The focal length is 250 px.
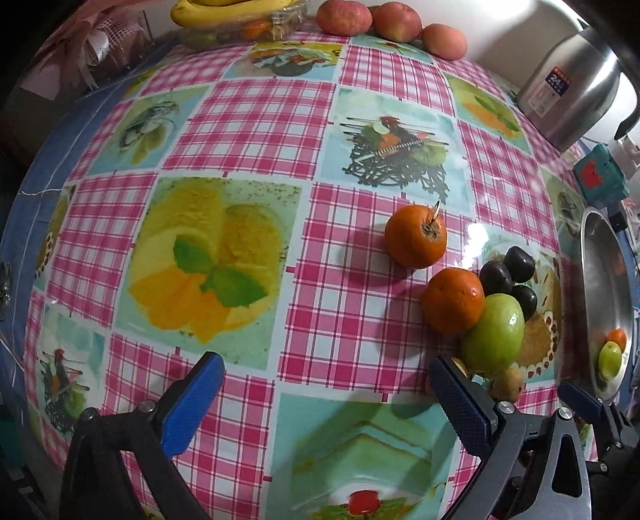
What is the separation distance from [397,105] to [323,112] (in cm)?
7.1

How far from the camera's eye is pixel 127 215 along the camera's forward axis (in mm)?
135

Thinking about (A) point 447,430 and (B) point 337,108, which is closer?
(A) point 447,430

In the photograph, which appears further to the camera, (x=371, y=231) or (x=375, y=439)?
(x=371, y=231)

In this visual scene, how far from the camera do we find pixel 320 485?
10.4 centimetres

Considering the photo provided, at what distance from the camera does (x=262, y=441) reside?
0.362ft

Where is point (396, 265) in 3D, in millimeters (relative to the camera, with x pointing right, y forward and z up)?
(43, 140, 10)

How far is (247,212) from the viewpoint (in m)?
0.141

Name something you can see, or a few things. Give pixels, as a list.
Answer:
- steel thermos (576,83)

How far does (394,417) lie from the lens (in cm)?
12.0

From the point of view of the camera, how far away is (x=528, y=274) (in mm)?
129

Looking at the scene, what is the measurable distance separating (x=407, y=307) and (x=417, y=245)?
3.8 cm

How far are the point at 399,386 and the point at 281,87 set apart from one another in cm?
25.1

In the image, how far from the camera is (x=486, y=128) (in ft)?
0.589

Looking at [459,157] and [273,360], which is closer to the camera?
[273,360]

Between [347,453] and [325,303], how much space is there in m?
0.087

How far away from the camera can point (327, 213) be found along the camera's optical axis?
0.144 metres

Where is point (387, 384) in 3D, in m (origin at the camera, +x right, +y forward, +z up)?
(0.035, 0.125, -0.056)
